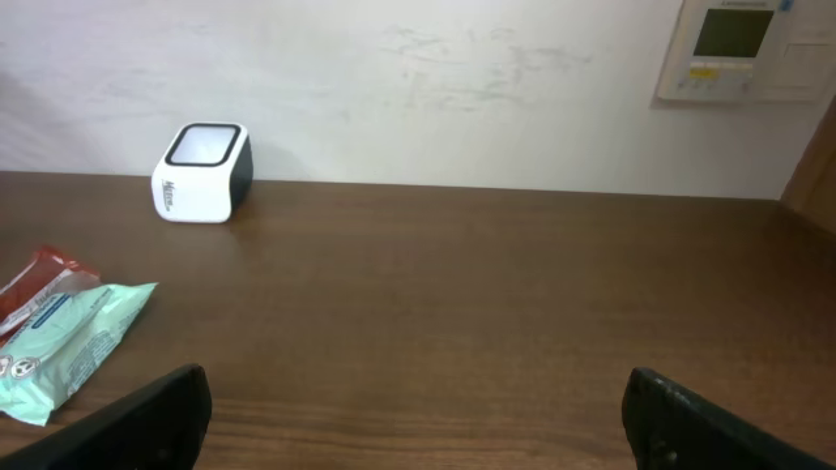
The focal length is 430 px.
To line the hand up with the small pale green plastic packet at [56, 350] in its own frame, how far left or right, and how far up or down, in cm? Go 23.2 centimetres to the left and 11.0 centimetres down.
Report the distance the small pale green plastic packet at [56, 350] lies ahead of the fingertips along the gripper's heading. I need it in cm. About 14.2 centimetres along the axis.
